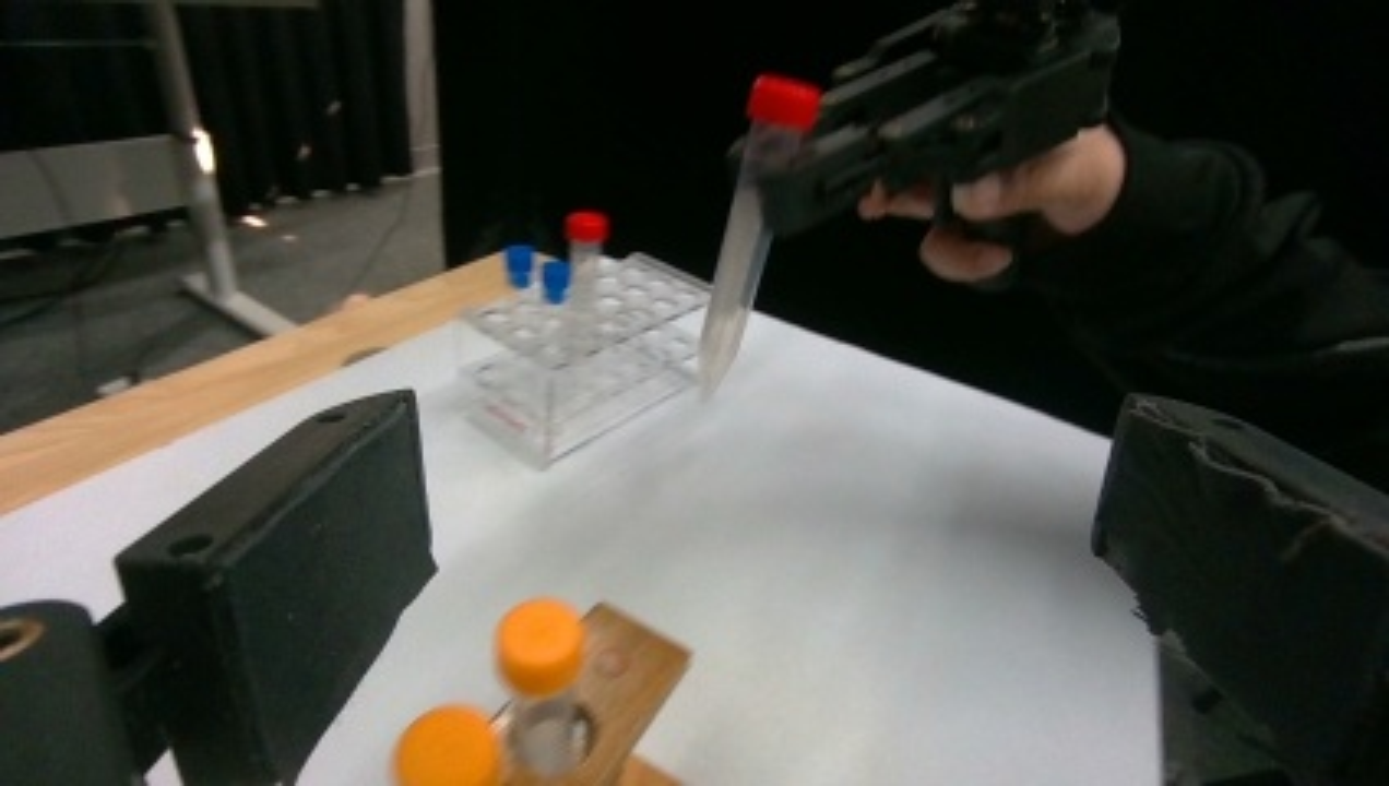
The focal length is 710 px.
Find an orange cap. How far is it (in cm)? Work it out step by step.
Position in the image: (542, 627)
Opposite edges: (538, 600), (538, 695)
Size in pixels = 695 − 600 = 95 px
Actual size ≈ 2.2 cm
Depth = focal length × actual size ÷ size in pixels = 710 × 2.2 ÷ 95 = 16.4 cm
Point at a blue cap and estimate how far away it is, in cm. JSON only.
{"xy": [558, 270], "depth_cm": 37.0}
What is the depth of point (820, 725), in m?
0.300
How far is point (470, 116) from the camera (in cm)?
143.3
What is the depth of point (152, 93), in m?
1.762
